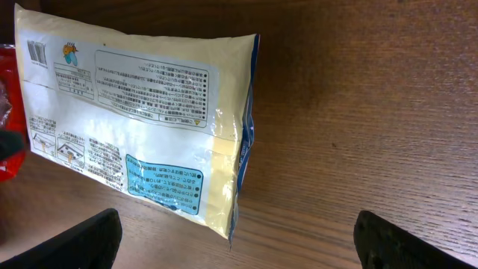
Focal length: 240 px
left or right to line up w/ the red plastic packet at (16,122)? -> left
